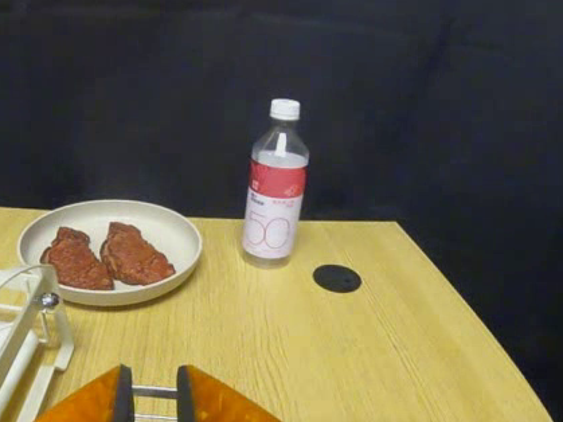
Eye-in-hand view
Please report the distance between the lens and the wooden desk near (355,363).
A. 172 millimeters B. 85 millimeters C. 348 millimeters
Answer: C
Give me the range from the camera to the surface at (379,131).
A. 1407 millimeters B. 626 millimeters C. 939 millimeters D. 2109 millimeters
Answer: B
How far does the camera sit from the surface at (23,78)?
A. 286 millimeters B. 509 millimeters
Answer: B
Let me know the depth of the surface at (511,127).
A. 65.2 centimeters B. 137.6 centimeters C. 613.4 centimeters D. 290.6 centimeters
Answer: A
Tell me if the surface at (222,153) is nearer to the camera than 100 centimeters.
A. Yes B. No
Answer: A
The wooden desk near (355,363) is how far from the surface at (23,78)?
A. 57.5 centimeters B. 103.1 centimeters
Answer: A
